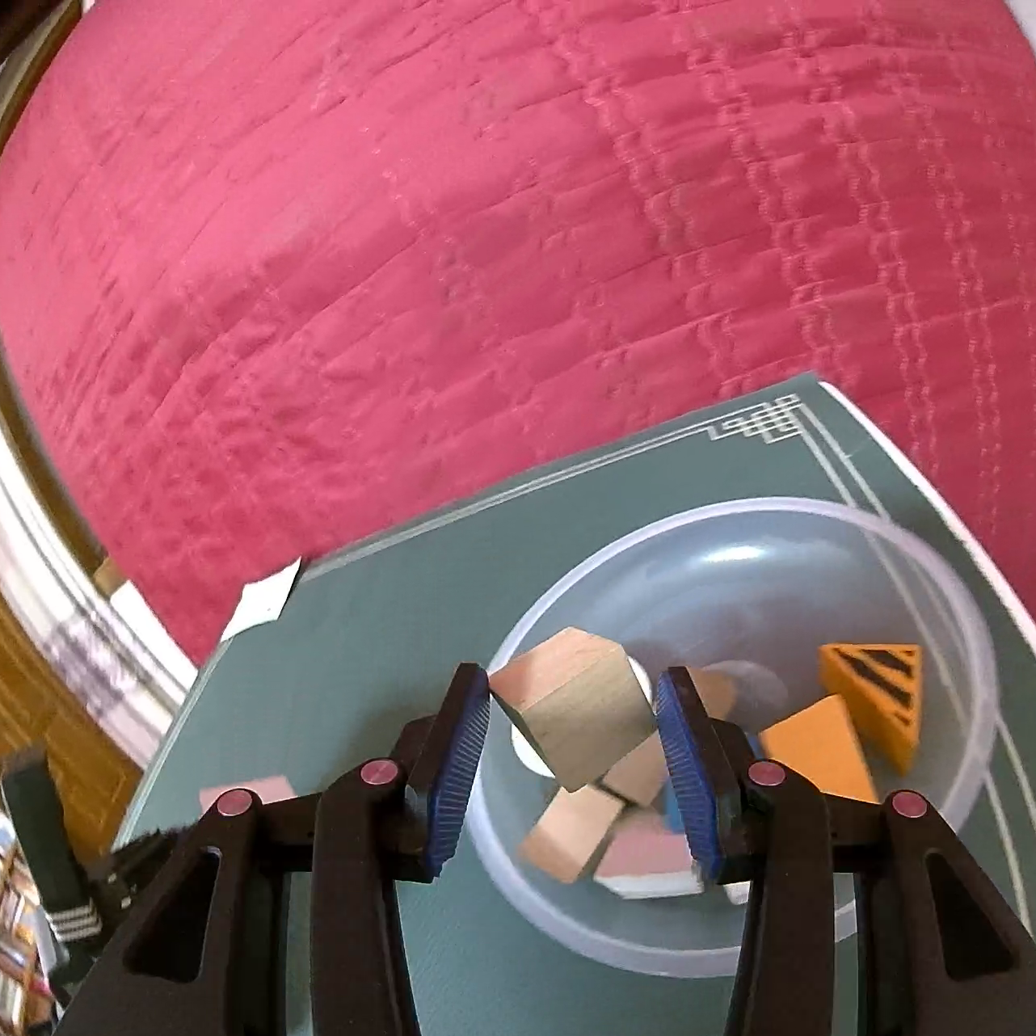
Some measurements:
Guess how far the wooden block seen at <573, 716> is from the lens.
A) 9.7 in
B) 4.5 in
B
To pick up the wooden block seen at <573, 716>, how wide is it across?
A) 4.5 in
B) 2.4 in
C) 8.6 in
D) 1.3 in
D
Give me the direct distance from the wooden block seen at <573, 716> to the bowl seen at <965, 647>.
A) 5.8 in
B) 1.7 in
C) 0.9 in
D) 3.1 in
A
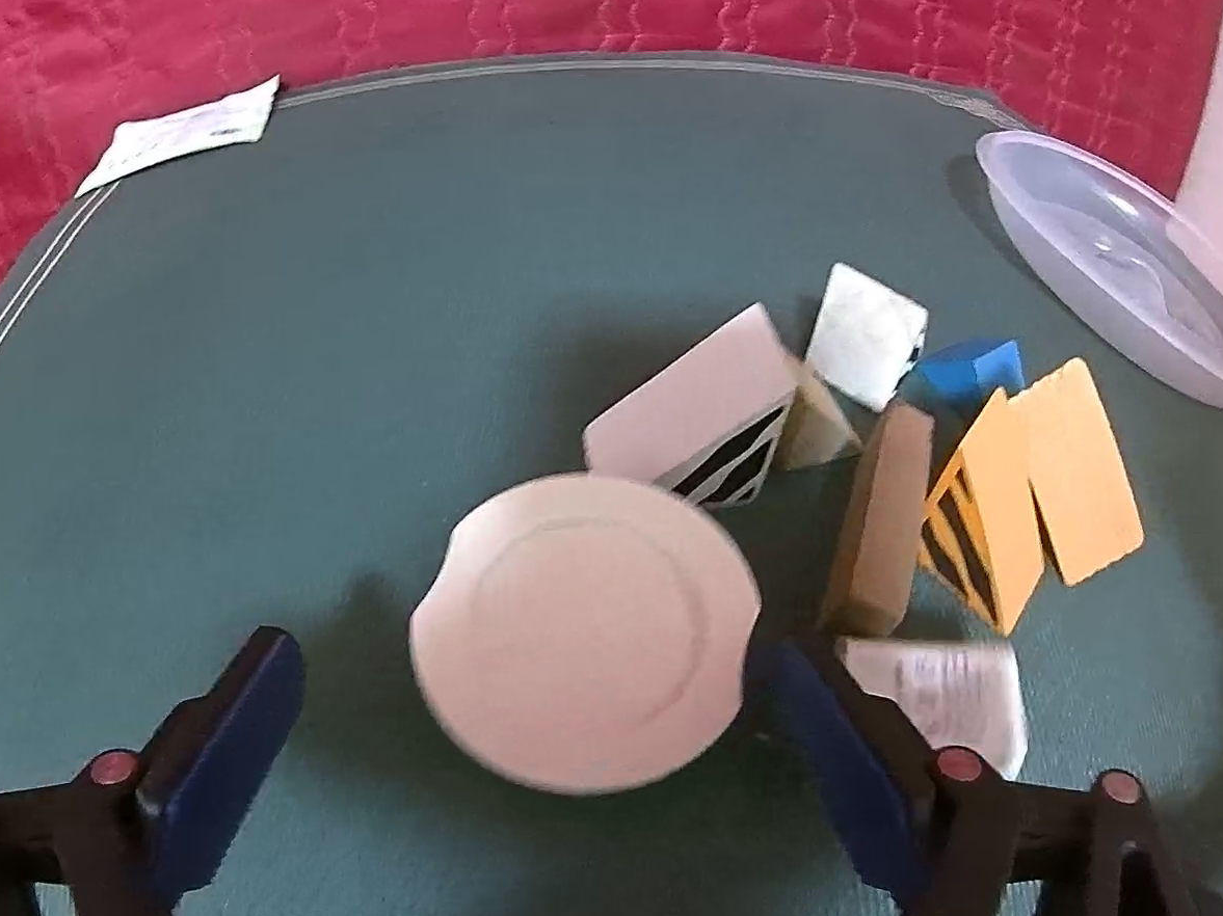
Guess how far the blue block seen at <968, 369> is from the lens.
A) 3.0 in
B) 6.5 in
B
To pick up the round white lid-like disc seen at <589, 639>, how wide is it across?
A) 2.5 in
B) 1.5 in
A
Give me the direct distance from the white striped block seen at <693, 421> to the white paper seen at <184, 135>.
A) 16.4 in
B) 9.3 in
A
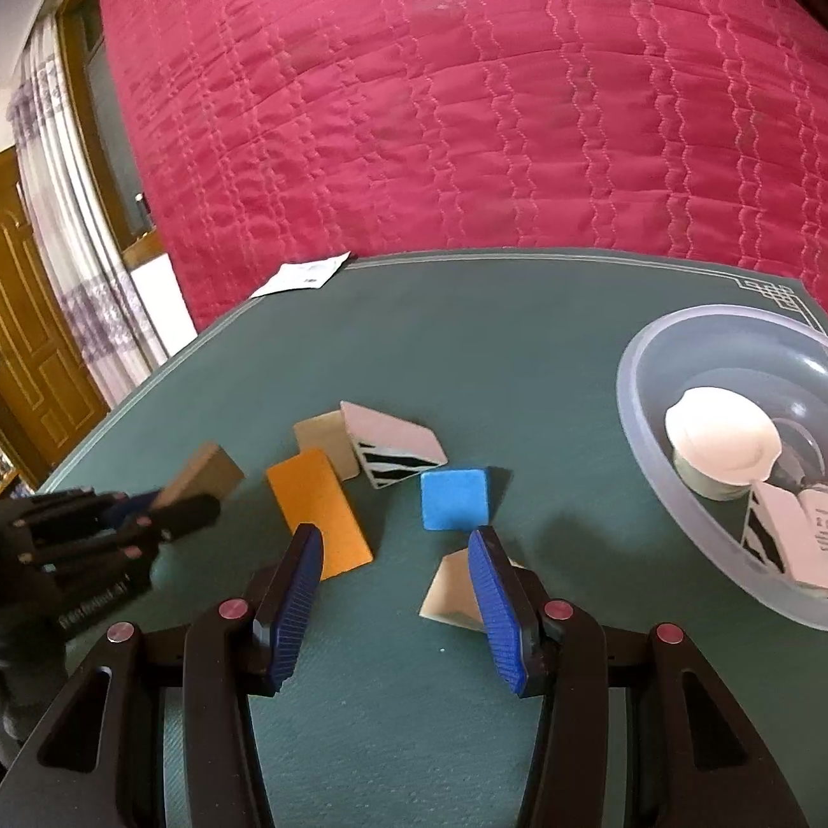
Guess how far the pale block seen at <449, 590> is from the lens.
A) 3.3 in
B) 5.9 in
B
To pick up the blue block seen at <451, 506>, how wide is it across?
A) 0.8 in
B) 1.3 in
B
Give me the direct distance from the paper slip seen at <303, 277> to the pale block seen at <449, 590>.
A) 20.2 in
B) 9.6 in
A
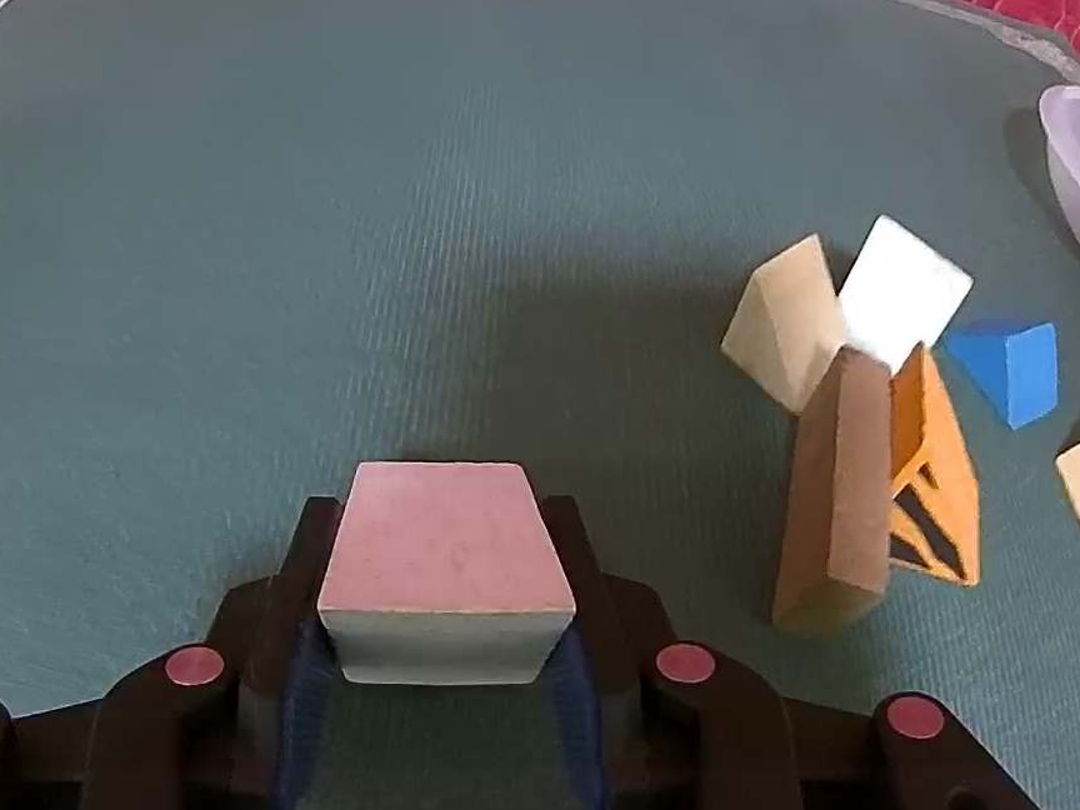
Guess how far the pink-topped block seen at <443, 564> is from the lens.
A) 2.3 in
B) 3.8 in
B
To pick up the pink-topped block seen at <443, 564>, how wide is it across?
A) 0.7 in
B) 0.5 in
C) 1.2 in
C
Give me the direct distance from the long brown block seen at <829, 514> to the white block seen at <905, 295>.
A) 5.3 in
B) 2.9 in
B
